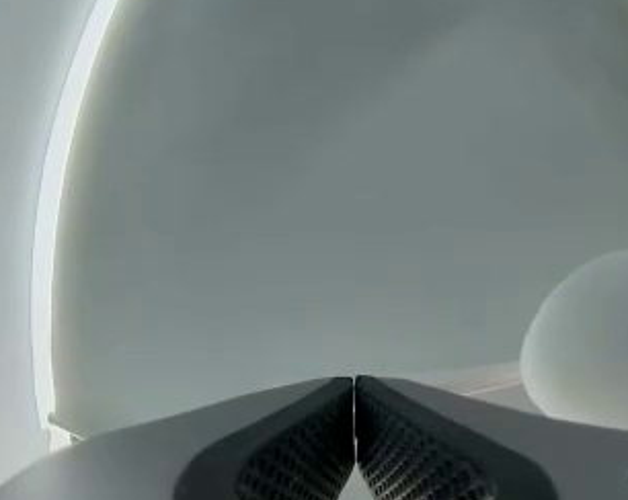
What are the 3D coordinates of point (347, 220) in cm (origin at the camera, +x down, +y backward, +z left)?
(-3.0, -30.6, -3.3)

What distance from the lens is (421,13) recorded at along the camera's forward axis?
28.8cm

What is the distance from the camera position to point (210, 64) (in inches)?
12.61

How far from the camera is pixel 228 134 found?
31.9 centimetres

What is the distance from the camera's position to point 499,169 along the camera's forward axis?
28.3cm

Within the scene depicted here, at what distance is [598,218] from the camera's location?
0.882ft

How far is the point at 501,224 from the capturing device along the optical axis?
28.6 centimetres

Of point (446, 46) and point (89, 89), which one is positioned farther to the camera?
point (89, 89)

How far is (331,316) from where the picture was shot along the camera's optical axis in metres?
0.313

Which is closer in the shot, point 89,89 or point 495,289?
point 495,289

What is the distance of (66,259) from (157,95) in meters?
0.236

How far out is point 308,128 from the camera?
1.010 ft

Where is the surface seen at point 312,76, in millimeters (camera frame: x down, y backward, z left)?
(-187, -306, 5)

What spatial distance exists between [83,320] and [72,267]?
0.068 metres

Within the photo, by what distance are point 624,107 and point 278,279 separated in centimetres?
48.3

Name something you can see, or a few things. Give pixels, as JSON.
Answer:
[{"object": "white disc", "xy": [612, 341]}]

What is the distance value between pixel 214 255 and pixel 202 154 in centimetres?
11.0

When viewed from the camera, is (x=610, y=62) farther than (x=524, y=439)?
Yes
